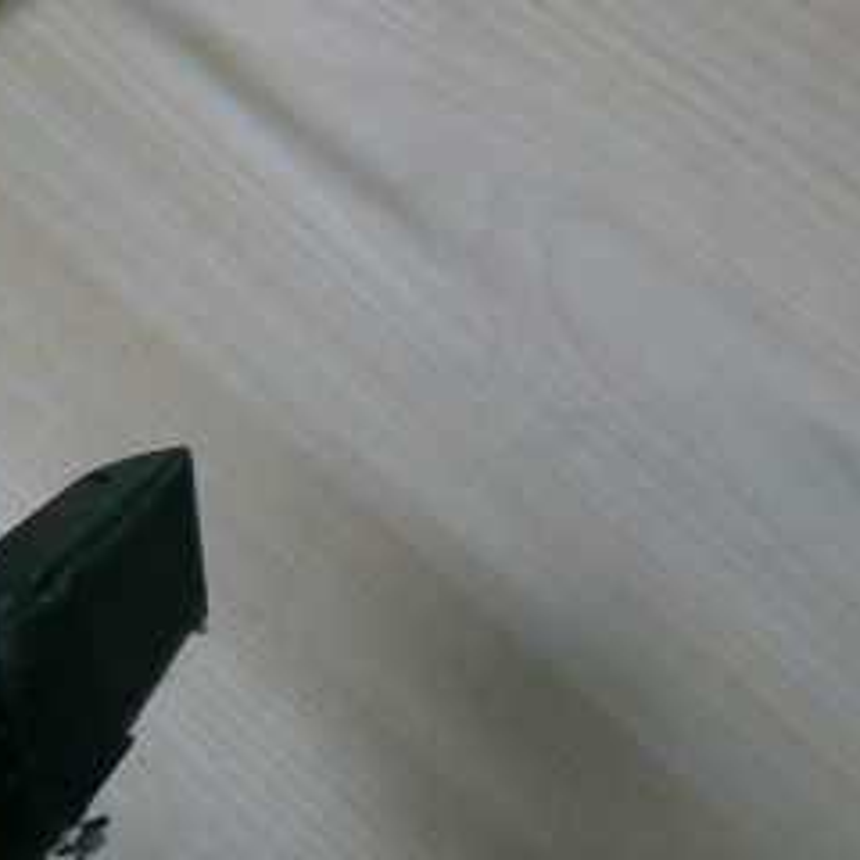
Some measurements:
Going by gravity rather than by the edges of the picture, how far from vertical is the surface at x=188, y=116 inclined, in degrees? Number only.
90

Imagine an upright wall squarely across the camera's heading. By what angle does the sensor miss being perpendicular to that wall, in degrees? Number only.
15

